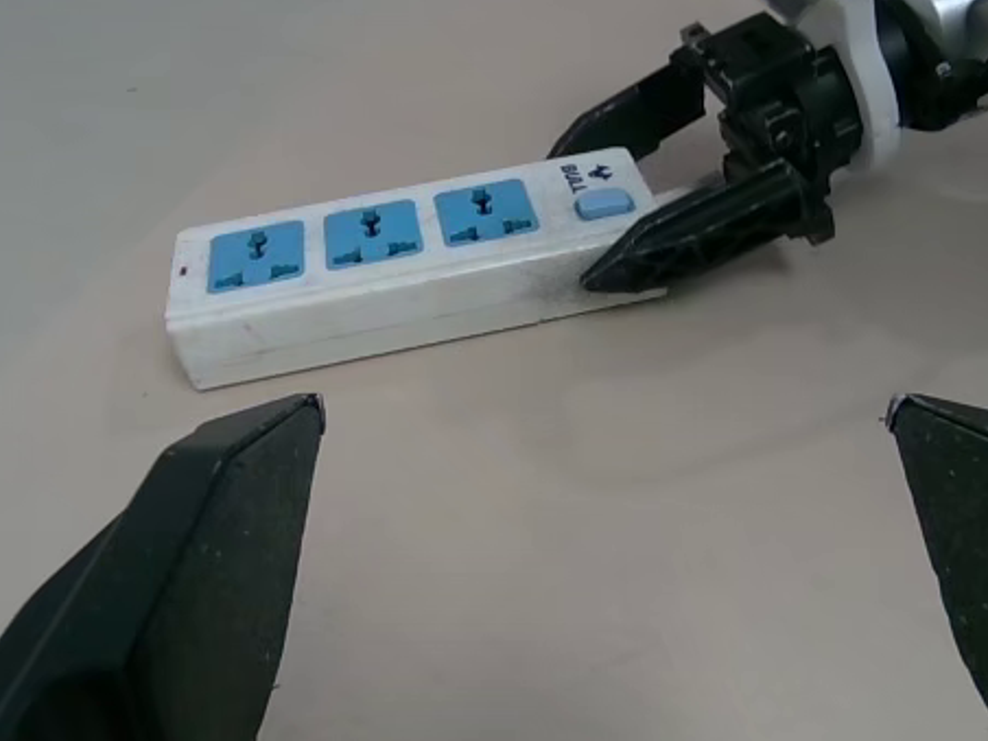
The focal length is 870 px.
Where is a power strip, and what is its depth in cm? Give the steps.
Location: (318, 285)
Edge pixels: (166, 315), (631, 222)
Size in pixels = √((631 − 166)² + (315 − 222)²) = 474 px
Physical size ≈ 16.1 cm
Depth = focal length × physical size / size in pixels = 870 × 16.1 / 474 = 29.6 cm
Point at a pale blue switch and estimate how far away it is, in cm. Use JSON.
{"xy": [600, 202], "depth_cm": 30.6}
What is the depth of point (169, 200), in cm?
37.8
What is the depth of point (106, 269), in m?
0.35
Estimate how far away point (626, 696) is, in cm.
21.6
